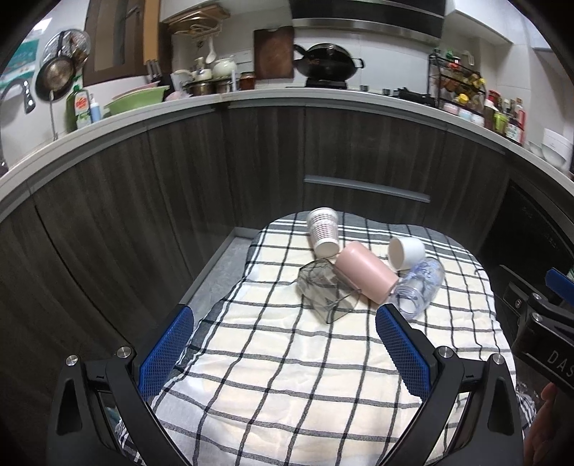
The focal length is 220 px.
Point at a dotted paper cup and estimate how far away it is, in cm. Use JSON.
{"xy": [321, 220], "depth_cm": 46.1}
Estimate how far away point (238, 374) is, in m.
0.266
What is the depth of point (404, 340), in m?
0.075
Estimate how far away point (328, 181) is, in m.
0.944
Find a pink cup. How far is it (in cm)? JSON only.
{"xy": [369, 274], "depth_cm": 34.8}
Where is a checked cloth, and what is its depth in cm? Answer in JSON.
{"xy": [268, 384], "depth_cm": 25.5}
